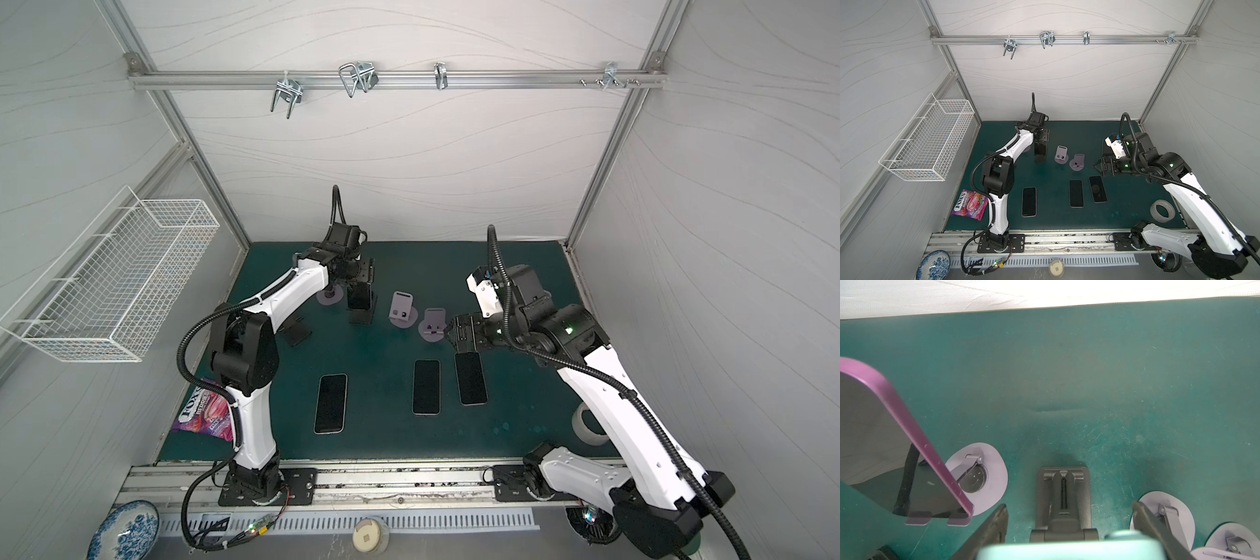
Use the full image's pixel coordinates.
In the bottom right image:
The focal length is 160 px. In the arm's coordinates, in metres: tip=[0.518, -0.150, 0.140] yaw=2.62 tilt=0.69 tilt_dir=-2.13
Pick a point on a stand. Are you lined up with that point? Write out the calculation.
Stand: pixel (1064, 500)
Going straight down, the gripper lands at: (1066, 515)
Gap right in the image ~ -0.001 m
Gap up in the image ~ -0.004 m
Image right, in the arm's axes = (cos(yaw), sin(yaw)) = (cos(2.62), sin(2.62)) = (-0.867, 0.498)
Image up, in the arm's axes = (-sin(yaw), cos(yaw)) = (-0.498, -0.867)
Move = gap right * image right + gap up * image up = -0.001 * (-0.867, 0.498) + (-0.004) * (-0.498, -0.867) = (0.003, 0.003) m
Target = tip + move = (0.518, -0.150) + (0.003, 0.003) = (0.521, -0.147) m
Distance to move = sqrt(0.003**2 + 0.003**2) = 0.004 m
Lined up (within 0.02 m)? 0.004 < 0.02, so yes
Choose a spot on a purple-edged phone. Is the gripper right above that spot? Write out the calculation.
Purple-edged phone: pixel (900, 432)
Going straight down, the gripper lands at: (1066, 515)
Gap right in the image ~ -0.084 m
Gap up in the image ~ 0.042 m
Image right, in the arm's axes = (cos(yaw), sin(yaw)) = (cos(2.62), sin(2.62)) = (-0.867, 0.498)
Image up, in the arm's axes = (-sin(yaw), cos(yaw)) = (-0.498, -0.867)
Move = gap right * image right + gap up * image up = -0.084 * (-0.867, 0.498) + 0.042 * (-0.498, -0.867) = (0.052, -0.078) m
Target = tip + move = (0.518, -0.150) + (0.052, -0.078) = (0.570, -0.228) m
Distance to move = sqrt(0.052**2 + (-0.078)**2) = 0.094 m
Lined up (within 0.02 m)? 0.094 >= 0.02, so no
